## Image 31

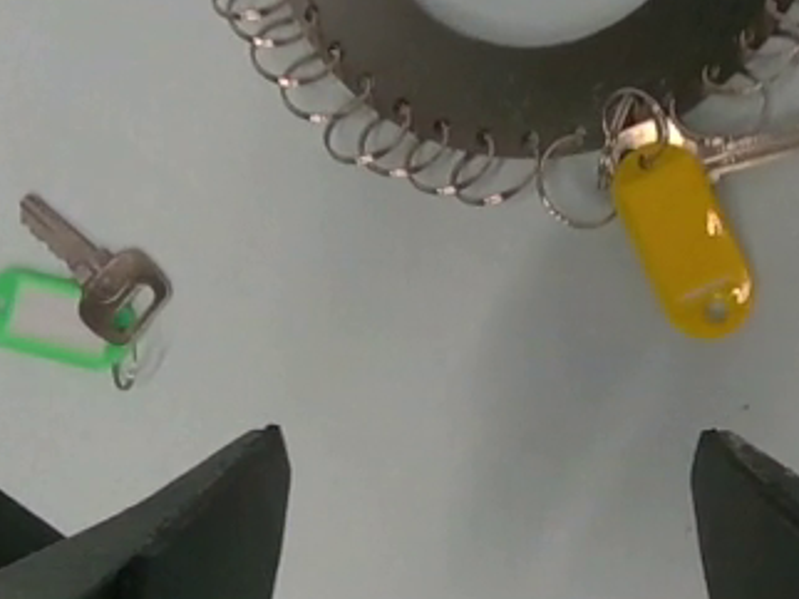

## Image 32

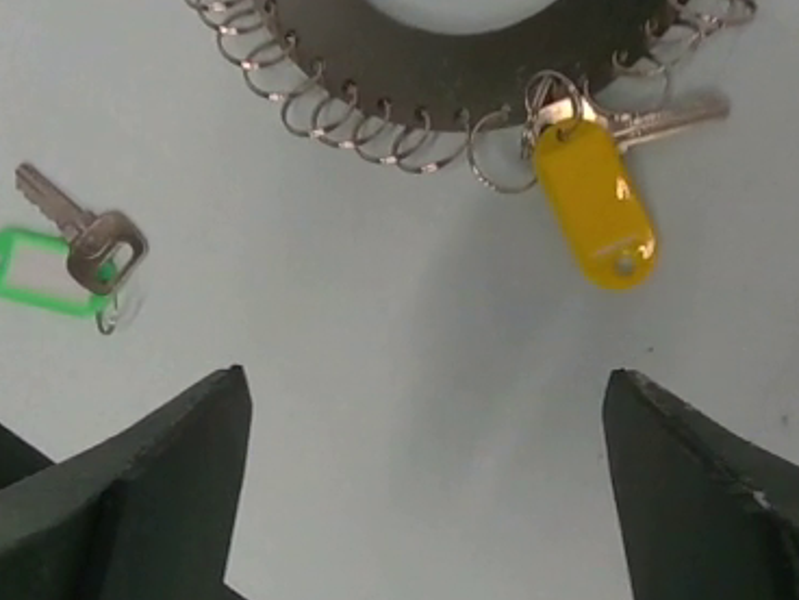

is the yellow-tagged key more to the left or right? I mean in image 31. right
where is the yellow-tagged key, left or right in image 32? right
